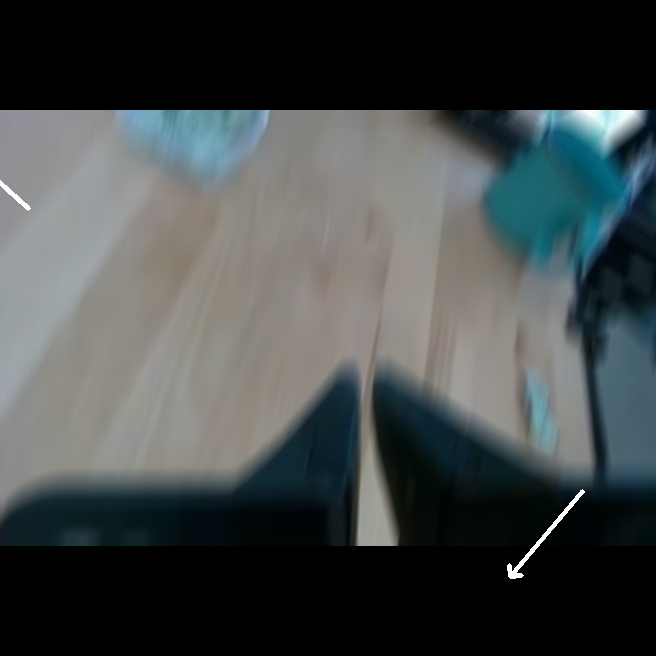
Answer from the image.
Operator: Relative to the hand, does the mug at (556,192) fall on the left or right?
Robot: Right
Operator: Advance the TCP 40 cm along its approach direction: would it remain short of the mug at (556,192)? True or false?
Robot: False
